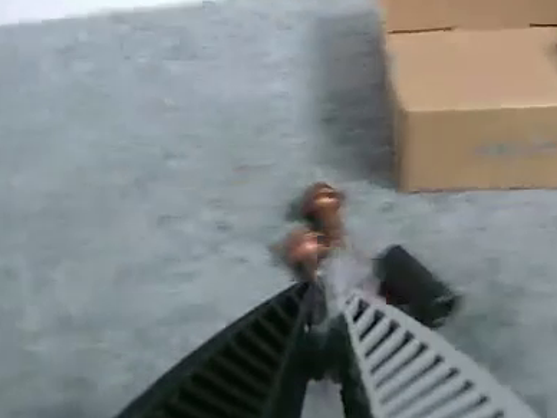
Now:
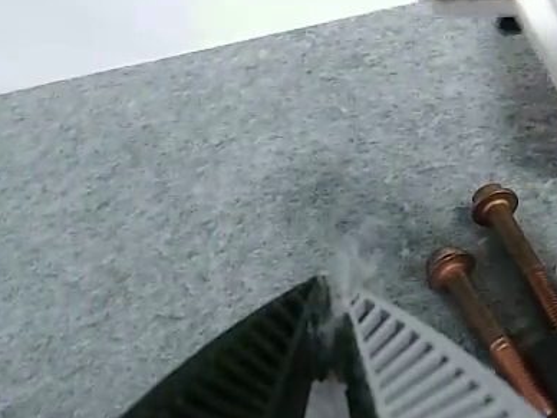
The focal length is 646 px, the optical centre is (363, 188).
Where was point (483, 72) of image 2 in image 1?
[305, 73]
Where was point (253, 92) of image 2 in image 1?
[67, 77]
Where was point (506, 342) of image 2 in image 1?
hidden
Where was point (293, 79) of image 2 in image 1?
[109, 65]
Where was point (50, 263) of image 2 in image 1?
out of view
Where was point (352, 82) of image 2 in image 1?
[176, 74]
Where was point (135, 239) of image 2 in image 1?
out of view
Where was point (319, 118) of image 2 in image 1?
[140, 109]
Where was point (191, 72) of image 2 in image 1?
out of view
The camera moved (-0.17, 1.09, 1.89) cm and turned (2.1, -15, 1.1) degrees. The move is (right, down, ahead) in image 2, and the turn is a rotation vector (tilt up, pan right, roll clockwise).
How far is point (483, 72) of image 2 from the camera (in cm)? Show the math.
Same point in image 1: (305, 73)
Lens distortion: small
Corrected for the turn = (305, 73) rotated by (-2.1, 15, -1.1) degrees = (473, 96)
Shift in y = 96 - 72 = 24 px
Pixels from centre = 96 - 188 = -92 px
Depth = (focal length * move down - pixels from centre * move ahead) / shift = (646 * 1.09 - (-92) * 1.89) / 24 = (704.14 - (-173.88)) / 24 = 878.02 / 24 = 36.6 cm
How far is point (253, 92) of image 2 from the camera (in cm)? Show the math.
Same point in image 1: (67, 77)
Lens distortion: small
Corrected for the turn = (67, 77) rotated by (-2.1, 15, -1.1) degrees = (253, 113)
Shift in y = 113 - 92 = 21 px
Pixels from centre = 113 - 188 = -75 px
Depth = (focal length * move down - pixels from centre * move ahead) / shift = (646 * 1.09 - (-75) * 1.89) / 21 = (704.14 - (-141.75)) / 21 = 845.89 / 21 = 40.3 cm
